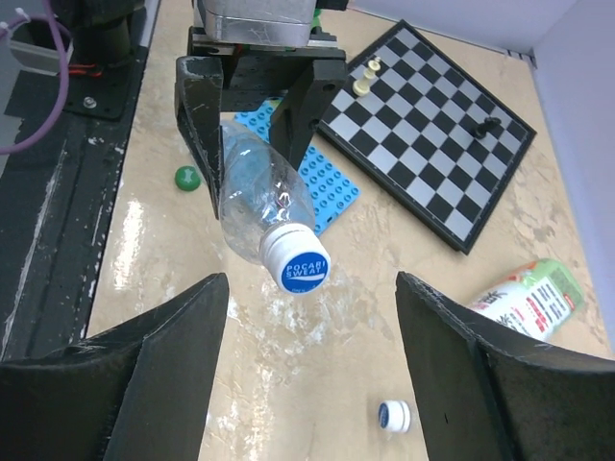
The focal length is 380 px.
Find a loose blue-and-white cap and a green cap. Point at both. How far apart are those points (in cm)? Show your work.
Loose blue-and-white cap: pixel (395, 416), depth ≈ 38.1 cm
Green cap: pixel (186, 177), depth ≈ 44.6 cm
Gap in the image plane ≈ 34.4 cm
Depth gap = 44.6 - 38.1 = 6.5 cm
Total distance = √(gap in the image plane² + depth gap²) = √(34.4² + 6.5²) = 35.0 cm
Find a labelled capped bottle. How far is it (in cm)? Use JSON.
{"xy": [533, 293], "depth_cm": 45.4}
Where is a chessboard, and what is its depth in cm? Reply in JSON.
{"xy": [432, 126], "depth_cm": 58.6}
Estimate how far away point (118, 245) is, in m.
0.407
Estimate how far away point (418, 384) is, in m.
0.118
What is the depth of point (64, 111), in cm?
43.8
